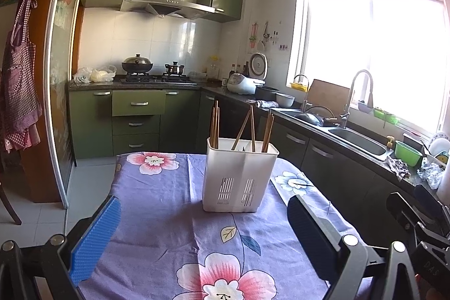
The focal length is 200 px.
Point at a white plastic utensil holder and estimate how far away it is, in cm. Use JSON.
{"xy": [240, 174], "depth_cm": 39.8}
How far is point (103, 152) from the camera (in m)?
1.79
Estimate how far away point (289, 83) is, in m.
1.70
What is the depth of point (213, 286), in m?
0.26
